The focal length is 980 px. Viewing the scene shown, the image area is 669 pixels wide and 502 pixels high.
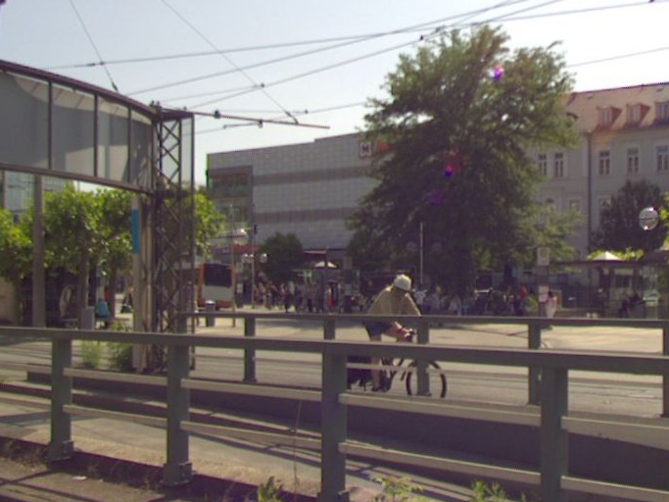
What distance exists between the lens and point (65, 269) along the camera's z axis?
32.1 meters

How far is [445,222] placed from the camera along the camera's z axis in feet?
164

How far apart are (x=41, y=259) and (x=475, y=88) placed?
26.4 meters

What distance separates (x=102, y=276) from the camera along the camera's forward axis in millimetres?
37786

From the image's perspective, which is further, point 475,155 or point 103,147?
point 475,155

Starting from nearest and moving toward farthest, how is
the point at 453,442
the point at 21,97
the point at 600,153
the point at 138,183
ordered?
the point at 453,442 → the point at 21,97 → the point at 138,183 → the point at 600,153

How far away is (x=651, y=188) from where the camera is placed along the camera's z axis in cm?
7537

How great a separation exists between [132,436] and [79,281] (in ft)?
69.8

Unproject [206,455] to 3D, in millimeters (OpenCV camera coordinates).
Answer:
(-1564, 2457, 12133)

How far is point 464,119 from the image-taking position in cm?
5252

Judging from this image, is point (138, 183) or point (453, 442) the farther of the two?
point (138, 183)

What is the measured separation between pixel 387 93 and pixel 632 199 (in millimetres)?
31139

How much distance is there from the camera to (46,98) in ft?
39.3

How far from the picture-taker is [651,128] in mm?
75707

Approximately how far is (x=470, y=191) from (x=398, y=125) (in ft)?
16.4

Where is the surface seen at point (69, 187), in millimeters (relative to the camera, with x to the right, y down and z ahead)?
(-3321, -767, 12499)

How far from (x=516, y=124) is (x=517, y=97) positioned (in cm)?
206

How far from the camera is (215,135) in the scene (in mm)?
21642

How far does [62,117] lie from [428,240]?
3913 centimetres

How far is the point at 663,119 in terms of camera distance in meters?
75.3

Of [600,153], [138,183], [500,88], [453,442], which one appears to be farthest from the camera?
[600,153]

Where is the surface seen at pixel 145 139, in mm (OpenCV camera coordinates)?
(-2749, -1577, 14502)

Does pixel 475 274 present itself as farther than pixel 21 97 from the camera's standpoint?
Yes
